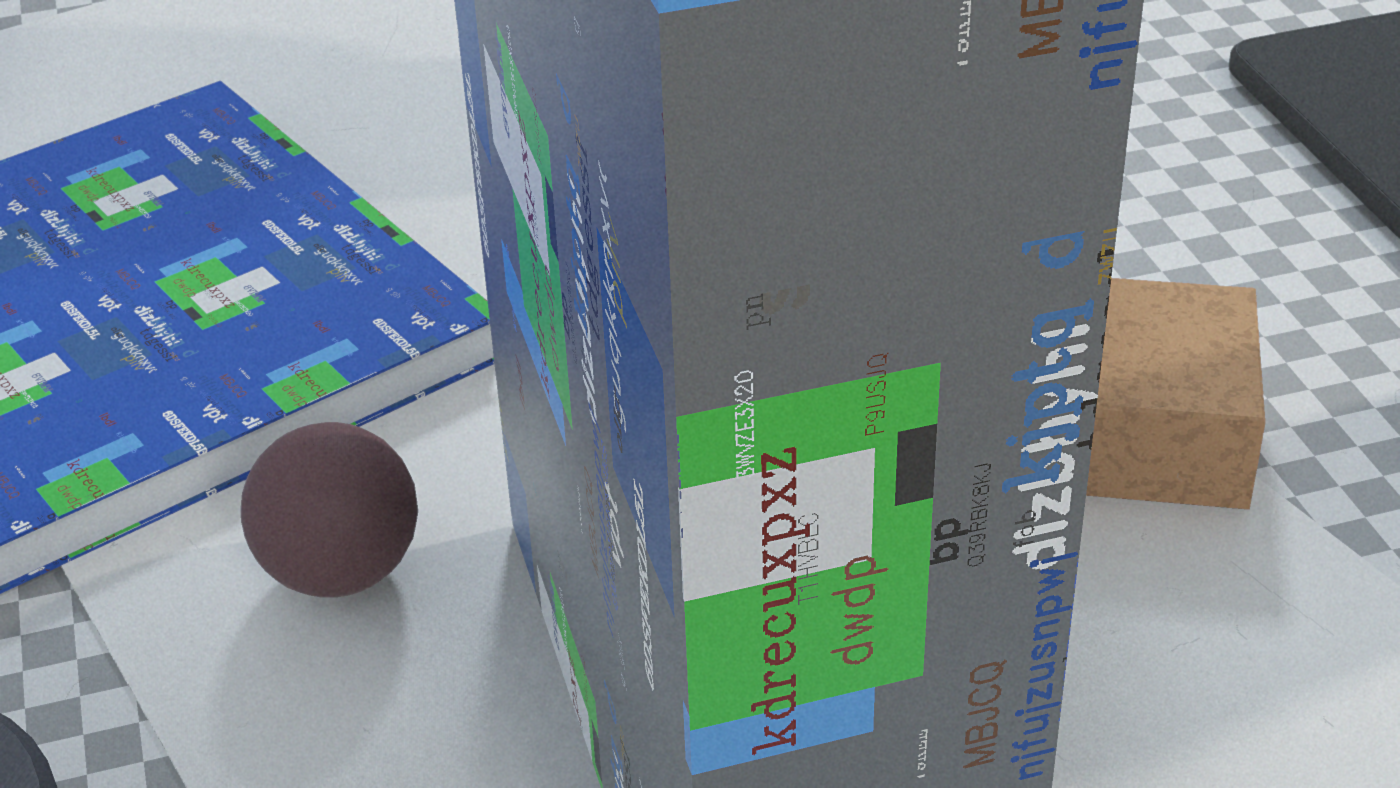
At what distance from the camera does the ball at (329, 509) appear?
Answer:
I'd say 45.7 centimetres.
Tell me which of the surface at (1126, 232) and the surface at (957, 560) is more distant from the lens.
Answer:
I'd go with the surface at (1126, 232).
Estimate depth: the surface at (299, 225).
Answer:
57.9 centimetres, roughly.
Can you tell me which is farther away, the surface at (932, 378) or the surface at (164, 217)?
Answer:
It's the surface at (164, 217).
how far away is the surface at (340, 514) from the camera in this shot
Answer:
It's about 45.7 centimetres away.
